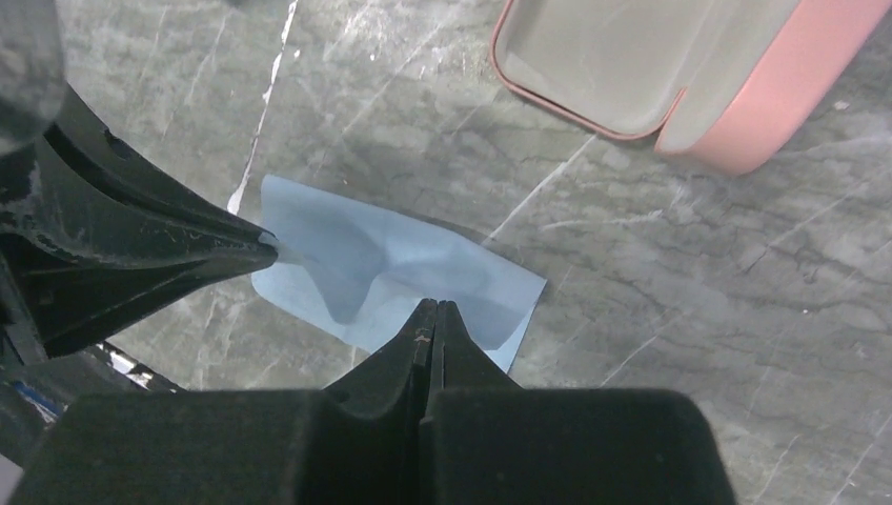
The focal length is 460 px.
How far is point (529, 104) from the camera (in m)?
0.180
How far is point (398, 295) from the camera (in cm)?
20.8
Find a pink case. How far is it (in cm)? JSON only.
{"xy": [828, 26], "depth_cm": 8.4}
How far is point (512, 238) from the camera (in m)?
0.191
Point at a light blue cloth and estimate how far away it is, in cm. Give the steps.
Location: (369, 260)
Edge pixels: (364, 349), (408, 218)
Size in the image = √((408 - 364)² + (349 - 218)²) = 138 px
Real size ≈ 6.7 cm
Depth = focal length · real size / size in the image = 460 · 6.7 / 138 = 22.3 cm
